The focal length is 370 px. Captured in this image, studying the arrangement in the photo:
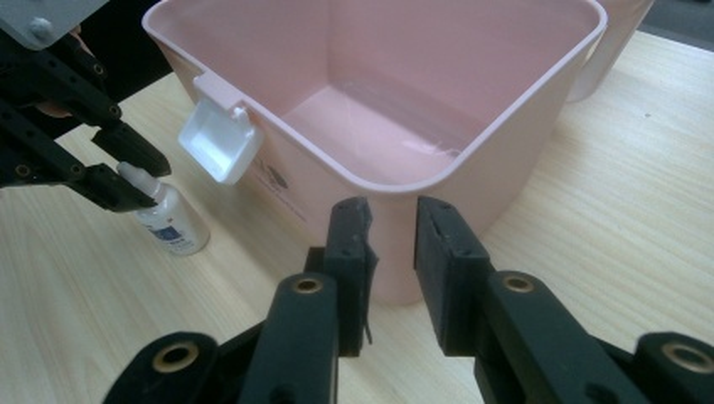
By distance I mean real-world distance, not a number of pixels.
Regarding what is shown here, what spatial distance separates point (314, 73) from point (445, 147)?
0.14 meters

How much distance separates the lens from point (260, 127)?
0.17 meters

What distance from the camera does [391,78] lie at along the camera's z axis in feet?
1.05

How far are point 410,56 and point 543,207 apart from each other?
15.3 centimetres

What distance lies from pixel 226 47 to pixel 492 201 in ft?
0.71

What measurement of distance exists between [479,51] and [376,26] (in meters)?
0.09

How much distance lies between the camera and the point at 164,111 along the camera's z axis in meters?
0.37

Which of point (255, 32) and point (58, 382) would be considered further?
point (255, 32)

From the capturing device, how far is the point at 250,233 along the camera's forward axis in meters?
0.27

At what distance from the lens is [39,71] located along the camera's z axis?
0.18 m

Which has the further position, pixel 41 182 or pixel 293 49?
pixel 293 49

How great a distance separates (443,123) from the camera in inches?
12.03

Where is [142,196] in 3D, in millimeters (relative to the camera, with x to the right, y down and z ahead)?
(-127, -3, 216)

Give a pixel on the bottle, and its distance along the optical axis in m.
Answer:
(172, 221), 0.238 m

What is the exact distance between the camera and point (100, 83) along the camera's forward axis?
20.2 cm

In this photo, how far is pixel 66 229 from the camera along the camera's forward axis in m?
0.30

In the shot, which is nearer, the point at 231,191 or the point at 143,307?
the point at 143,307

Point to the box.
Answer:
[379,179]

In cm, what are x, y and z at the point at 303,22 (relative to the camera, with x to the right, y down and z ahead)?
(-4.4, -14.9, 30.4)
